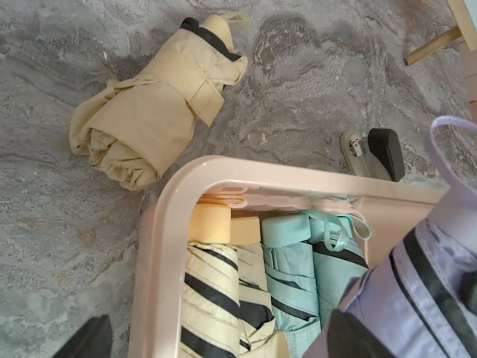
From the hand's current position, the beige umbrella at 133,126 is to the left.
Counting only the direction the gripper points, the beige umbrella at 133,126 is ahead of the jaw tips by 13 cm.
